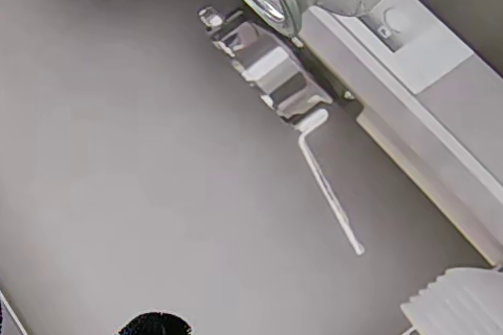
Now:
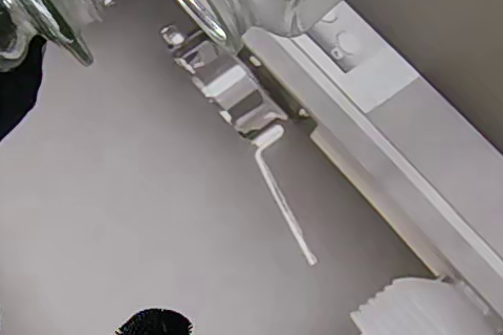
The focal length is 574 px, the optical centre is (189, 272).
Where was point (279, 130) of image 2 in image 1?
[323, 114]
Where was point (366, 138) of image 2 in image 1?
[416, 121]
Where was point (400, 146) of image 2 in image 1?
[453, 128]
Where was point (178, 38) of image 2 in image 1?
[217, 20]
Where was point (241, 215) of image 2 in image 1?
[284, 203]
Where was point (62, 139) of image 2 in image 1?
[99, 128]
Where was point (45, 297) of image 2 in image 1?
[84, 290]
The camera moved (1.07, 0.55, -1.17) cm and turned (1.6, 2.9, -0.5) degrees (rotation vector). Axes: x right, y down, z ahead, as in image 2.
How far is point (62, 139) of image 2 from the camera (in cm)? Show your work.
Match in image 1: (99, 128)
Lens distortion: small
Corrected for the turn = (99, 128) rotated by (-1.6, -2.9, 0.5) degrees = (71, 143)
Parallax in x = 71 - 62 = 9 px, too small to triangulate
Estimated depth: about 52.9 cm
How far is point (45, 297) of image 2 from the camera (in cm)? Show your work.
Match in image 1: (84, 290)
Lens distortion: small
Corrected for the turn = (84, 290) rotated by (-1.6, -2.9, 0.5) degrees = (53, 305)
Parallax in x = 53 - 45 = 8 px, too small to triangulate
Estimated depth: about 49.7 cm
